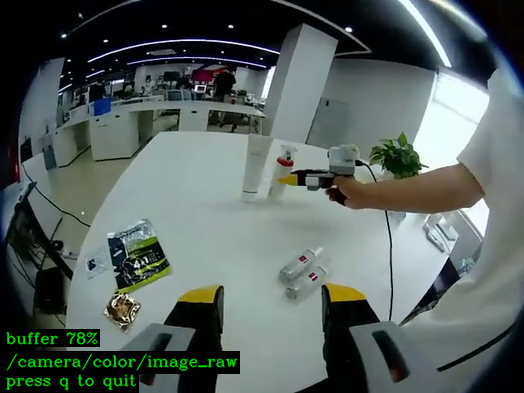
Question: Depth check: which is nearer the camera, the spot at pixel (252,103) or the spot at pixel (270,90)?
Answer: The spot at pixel (270,90)

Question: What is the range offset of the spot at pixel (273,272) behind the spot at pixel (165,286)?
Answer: About 0.08 meters

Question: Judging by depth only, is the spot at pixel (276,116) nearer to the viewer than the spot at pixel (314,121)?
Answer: Yes

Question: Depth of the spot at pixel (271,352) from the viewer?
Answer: About 0.19 meters

